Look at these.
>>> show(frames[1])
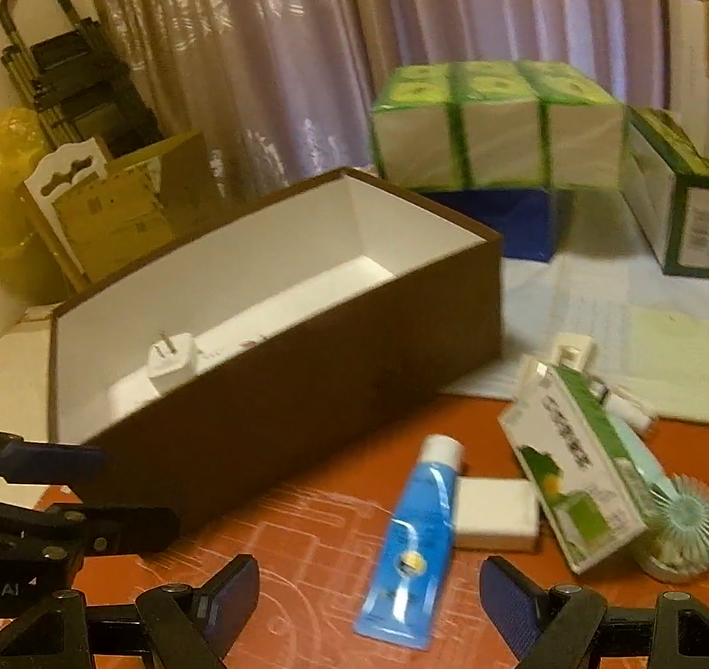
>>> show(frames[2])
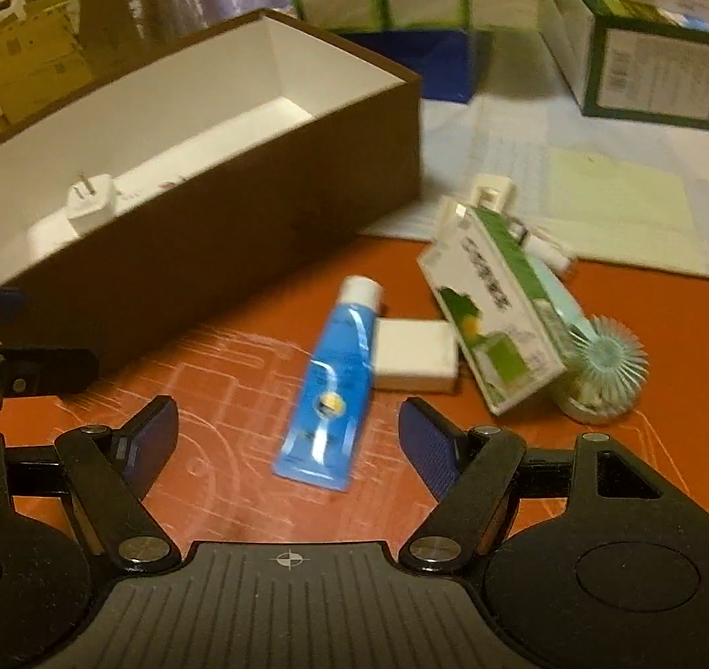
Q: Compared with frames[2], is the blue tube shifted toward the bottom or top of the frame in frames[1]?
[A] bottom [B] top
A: A
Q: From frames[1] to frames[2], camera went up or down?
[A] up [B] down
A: B
